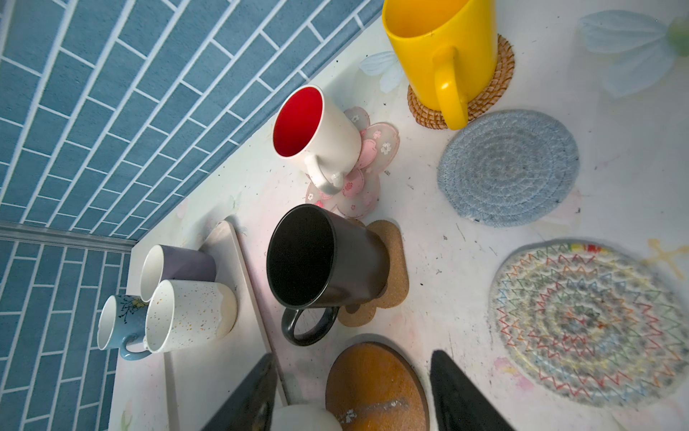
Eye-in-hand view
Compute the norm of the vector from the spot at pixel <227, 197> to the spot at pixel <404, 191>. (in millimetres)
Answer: 387 mm
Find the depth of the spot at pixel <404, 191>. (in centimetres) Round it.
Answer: 28 cm
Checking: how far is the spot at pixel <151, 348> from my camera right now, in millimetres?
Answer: 334 mm
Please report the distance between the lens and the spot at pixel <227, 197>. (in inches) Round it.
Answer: 20 in
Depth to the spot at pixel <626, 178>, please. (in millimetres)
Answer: 178 mm
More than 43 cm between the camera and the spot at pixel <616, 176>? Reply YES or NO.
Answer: NO
